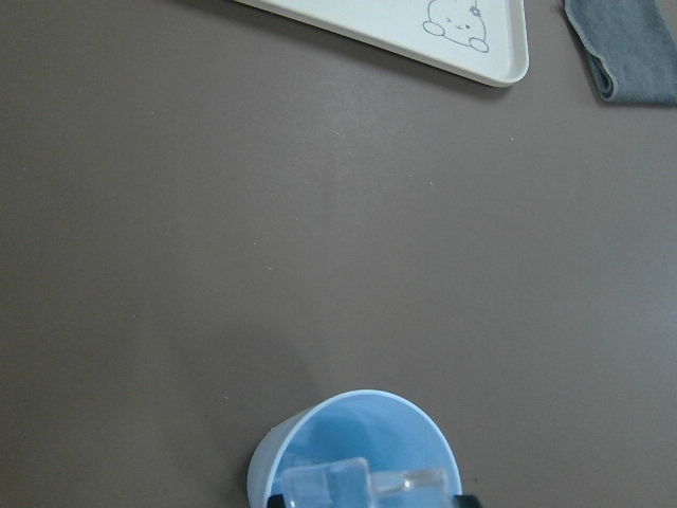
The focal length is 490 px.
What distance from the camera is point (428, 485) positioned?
174 mm

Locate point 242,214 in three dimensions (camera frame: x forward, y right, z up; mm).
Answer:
(276, -54, 24)

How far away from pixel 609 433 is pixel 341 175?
246mm

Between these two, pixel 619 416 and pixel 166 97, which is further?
pixel 619 416

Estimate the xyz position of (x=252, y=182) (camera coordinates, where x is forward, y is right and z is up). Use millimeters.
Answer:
(284, -50, 43)

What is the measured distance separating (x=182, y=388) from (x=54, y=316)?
68 mm

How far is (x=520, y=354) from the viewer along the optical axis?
1.042ft

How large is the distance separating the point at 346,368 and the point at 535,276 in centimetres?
15.7

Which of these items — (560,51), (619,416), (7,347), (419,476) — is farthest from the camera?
(560,51)

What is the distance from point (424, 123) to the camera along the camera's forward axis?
0.34m

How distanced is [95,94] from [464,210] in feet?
0.77

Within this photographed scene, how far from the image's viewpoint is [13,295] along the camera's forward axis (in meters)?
0.22

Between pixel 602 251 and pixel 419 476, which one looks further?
pixel 602 251

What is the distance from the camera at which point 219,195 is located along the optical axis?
0.900 ft

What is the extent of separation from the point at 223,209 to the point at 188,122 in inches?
2.17

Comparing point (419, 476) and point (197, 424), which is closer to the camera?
point (419, 476)

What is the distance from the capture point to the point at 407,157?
13.03 inches

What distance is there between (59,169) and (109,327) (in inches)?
3.33

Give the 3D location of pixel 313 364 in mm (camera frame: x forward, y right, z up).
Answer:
(266, -14, -58)

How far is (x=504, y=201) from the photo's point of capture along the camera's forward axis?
0.35 meters

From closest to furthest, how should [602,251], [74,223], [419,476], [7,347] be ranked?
[419,476] → [7,347] → [74,223] → [602,251]

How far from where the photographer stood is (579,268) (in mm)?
359

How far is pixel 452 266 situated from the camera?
12.54 inches
